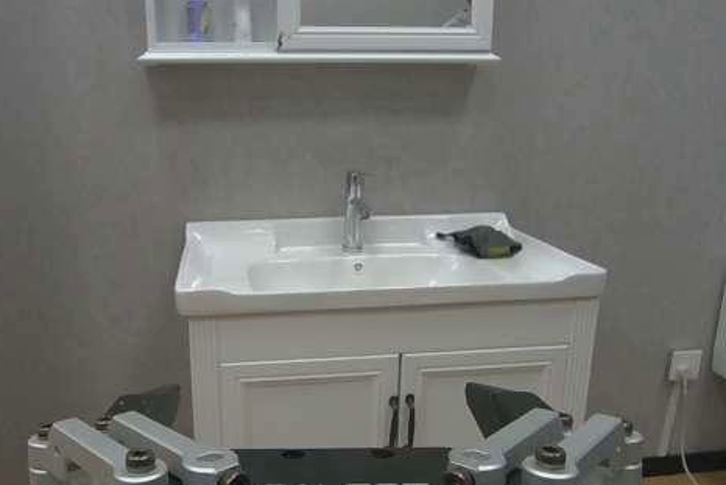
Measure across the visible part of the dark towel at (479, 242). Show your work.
Actual span ≈ 15.8 cm
Edges: (451, 242), (519, 242)
Span in the image = 519 - 451 = 68 px
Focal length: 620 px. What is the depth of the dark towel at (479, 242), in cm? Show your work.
Distance from the camera = focal length × actual span / span in the image = 620 × 15.8 / 68 = 144.1 cm
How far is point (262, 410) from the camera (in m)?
1.127
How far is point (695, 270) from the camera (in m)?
1.684
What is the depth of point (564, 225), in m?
1.609
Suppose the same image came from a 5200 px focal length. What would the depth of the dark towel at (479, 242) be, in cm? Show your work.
Distance from the camera = focal length × actual span / span in the image = 5200 × 15.8 / 68 = 1208.2 cm
